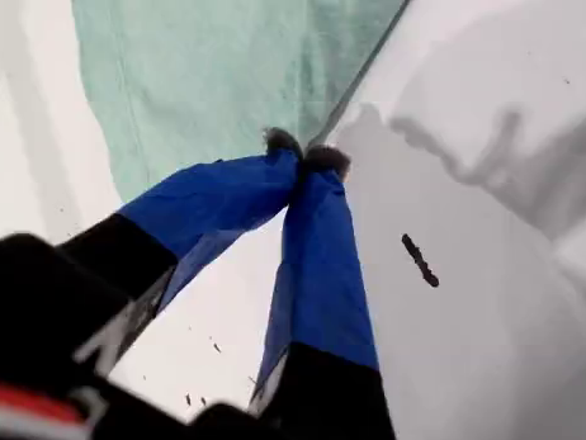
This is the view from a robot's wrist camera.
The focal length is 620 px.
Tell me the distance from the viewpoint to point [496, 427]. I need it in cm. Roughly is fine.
22 cm
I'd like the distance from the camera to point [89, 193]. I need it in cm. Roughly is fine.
36 cm
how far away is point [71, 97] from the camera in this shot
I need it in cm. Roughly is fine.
37 cm
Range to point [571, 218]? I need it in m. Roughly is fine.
0.20 m
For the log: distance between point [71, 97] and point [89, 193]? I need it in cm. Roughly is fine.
6 cm
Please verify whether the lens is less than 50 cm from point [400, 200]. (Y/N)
Y
